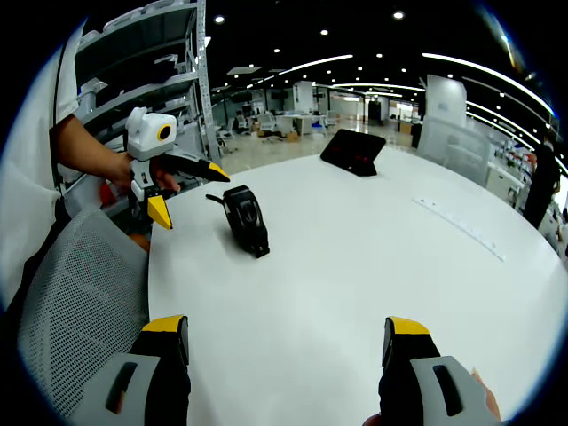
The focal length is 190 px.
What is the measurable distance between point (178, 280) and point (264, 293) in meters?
0.139

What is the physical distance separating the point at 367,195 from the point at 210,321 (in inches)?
15.60

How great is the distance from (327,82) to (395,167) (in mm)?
6127

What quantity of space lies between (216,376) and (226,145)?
4.755m

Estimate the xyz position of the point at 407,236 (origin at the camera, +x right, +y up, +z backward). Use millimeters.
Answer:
(214, -20, -283)

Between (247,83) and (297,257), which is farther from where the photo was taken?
(247,83)

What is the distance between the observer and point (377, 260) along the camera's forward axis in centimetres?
25.0

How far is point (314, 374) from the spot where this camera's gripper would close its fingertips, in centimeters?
8.6

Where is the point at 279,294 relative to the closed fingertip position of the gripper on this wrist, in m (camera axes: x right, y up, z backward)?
(-0.014, -0.023, -0.096)

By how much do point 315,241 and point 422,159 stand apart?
787 mm

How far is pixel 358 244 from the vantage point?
0.280 m

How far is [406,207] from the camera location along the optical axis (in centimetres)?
35.7

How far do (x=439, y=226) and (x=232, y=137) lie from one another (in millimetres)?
5268

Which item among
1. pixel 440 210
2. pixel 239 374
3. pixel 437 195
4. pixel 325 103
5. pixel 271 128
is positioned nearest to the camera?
pixel 239 374

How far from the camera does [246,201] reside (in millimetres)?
272

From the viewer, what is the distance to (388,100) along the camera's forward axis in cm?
439.6

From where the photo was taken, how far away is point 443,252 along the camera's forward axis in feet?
0.795

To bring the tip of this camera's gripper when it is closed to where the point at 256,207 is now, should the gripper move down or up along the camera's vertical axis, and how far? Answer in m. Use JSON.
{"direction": "up", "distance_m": 0.089}

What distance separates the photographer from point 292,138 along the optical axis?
3890mm

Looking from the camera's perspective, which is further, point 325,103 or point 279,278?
point 325,103

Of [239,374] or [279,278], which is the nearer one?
[239,374]

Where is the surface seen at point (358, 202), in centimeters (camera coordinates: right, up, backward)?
(15.4, 4.8, -37.9)

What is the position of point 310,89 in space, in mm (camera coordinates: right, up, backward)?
(715, 4173, -4629)

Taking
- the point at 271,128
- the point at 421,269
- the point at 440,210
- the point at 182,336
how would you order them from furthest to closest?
the point at 271,128 > the point at 440,210 > the point at 421,269 > the point at 182,336

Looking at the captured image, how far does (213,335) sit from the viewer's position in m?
0.175

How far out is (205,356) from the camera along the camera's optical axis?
15.3 cm

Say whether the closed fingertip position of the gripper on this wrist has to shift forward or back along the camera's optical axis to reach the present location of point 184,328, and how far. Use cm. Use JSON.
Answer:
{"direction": "back", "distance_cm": 3.4}
